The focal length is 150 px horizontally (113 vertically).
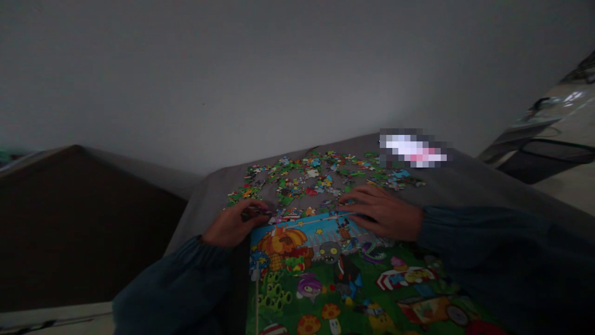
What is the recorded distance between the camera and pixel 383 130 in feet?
1.422

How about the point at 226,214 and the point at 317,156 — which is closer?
the point at 226,214

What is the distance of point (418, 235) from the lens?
7.80 inches

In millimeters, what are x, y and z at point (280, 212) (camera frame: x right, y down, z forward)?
(-46, 127, 324)

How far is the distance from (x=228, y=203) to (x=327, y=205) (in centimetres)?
24.2

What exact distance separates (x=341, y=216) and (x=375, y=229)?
67 mm

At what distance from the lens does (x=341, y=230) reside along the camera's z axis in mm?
266

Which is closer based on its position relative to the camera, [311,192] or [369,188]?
[369,188]

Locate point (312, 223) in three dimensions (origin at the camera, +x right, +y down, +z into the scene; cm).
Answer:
(2.1, 14.2, 28.7)

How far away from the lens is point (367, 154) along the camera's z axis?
1.365ft

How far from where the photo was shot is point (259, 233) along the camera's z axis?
28.7 centimetres

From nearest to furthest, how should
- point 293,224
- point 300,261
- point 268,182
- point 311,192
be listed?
point 300,261 → point 293,224 → point 311,192 → point 268,182

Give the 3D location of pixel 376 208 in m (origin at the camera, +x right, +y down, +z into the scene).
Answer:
(0.113, 0.081, 0.225)

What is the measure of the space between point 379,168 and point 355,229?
7.95 inches

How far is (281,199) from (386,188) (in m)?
0.235

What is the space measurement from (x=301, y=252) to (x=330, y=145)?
1.249 feet

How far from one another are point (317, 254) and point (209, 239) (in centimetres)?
16.9

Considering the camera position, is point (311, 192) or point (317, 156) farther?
point (317, 156)

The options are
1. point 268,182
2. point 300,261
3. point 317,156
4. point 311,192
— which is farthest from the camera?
point 317,156

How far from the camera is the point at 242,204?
10.77 inches

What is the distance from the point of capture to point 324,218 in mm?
291

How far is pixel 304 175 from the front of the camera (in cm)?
39.6

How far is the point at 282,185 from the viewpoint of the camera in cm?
38.0
